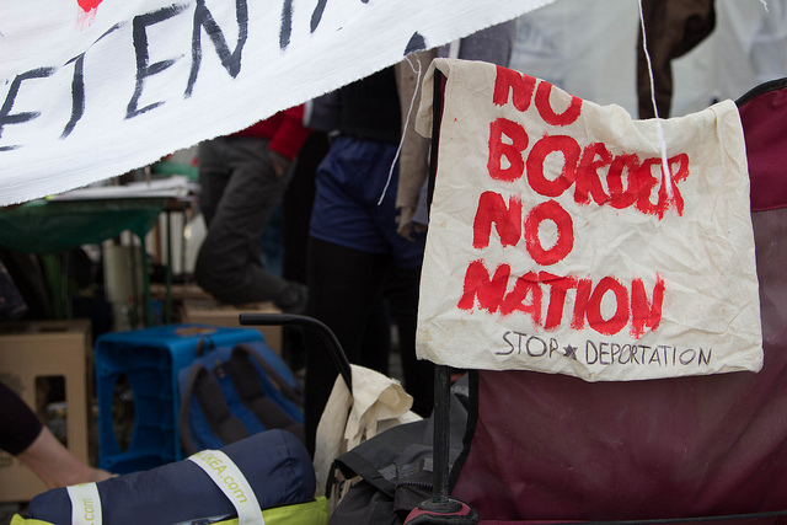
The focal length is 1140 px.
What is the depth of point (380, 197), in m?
2.984
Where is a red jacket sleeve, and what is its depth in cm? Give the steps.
Location: (289, 132)
Opposite edges: (284, 155), (296, 106)
Apparent size = √((296 − 284)² + (155 − 106)²) = 50 px
Actual size ≈ 17.8 cm
Depth = focal length × actual size ÷ apparent size = 1140 × 17.8 ÷ 50 = 405.8 cm
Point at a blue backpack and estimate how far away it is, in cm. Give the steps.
Location: (236, 396)
Opposite edges: (180, 410), (298, 382)
Apparent size = √((298 − 180)² + (410 − 382)²) = 121 px
Actual size ≈ 35.9 cm
Depth = focal length × actual size ÷ apparent size = 1140 × 35.9 ÷ 121 = 338.2 cm
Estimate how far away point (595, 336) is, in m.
2.246
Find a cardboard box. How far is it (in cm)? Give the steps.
Location: (230, 317)
Opposite edges: (182, 306), (280, 330)
Apparent size = √((280 − 182)² + (330 − 306)²) = 101 px
Actual size ≈ 36.8 cm
Depth = focal length × actual size ÷ apparent size = 1140 × 36.8 ÷ 101 = 415.4 cm
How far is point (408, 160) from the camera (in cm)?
273.8
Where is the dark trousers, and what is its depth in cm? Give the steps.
Location: (237, 219)
Opposite edges: (236, 137), (237, 303)
Apparent size = √((237 − 236)² + (303 − 137)²) = 166 px
Actual size ≈ 62.1 cm
Depth = focal length × actual size ÷ apparent size = 1140 × 62.1 ÷ 166 = 426.5 cm
